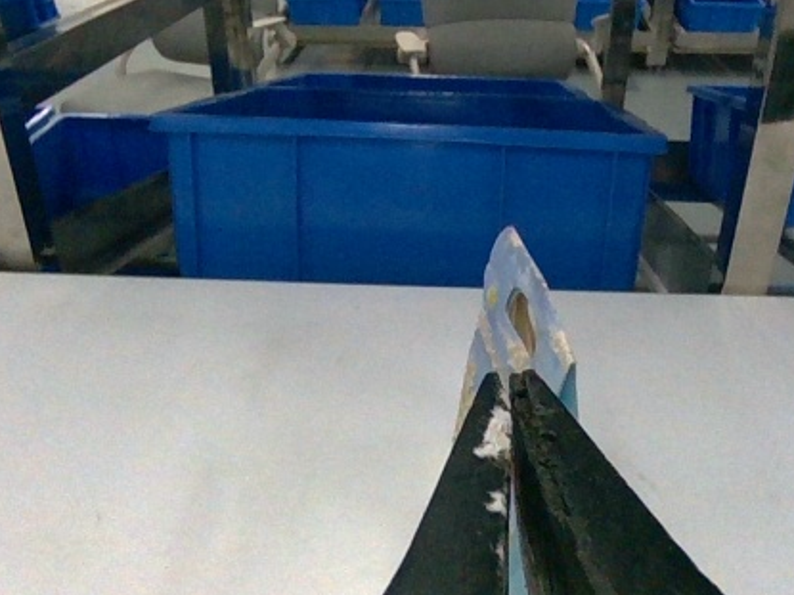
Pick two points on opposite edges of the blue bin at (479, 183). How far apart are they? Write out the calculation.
Real size ≈ 43.7 cm
Opposite edges: (173, 178), (648, 187)
Size in pixels = √((648 − 173)² + (187 − 178)²) = 475 px
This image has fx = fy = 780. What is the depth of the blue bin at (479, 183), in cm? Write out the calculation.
Distance from the camera = focal length × real size / size in pixels = 780 × 43.7 / 475 = 71.8 cm
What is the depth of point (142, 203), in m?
1.00
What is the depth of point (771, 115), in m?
0.60
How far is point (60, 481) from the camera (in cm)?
46.8
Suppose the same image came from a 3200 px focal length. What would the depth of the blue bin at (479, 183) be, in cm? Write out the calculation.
Distance from the camera = focal length × real size / size in pixels = 3200 × 43.7 / 475 = 294.4 cm
